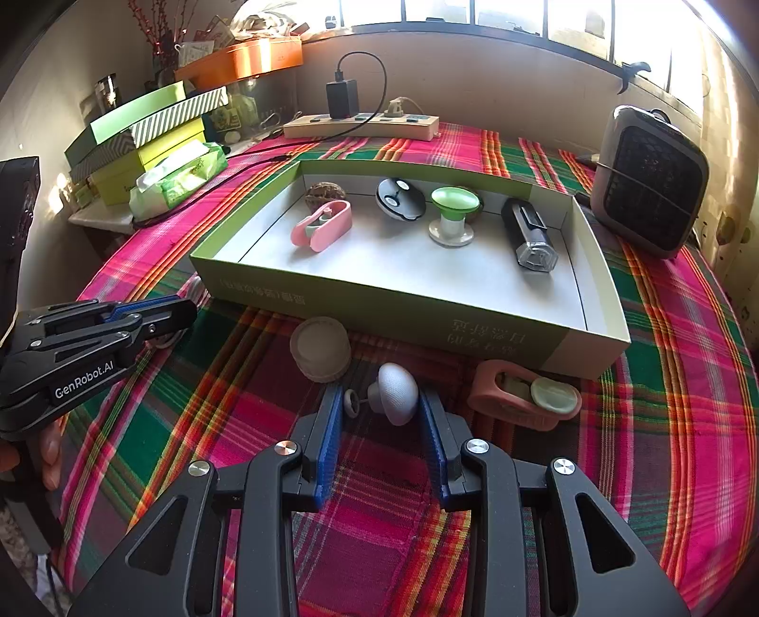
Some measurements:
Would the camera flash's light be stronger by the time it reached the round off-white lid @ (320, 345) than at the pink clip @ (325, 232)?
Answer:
yes
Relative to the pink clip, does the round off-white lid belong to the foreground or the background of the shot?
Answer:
the foreground
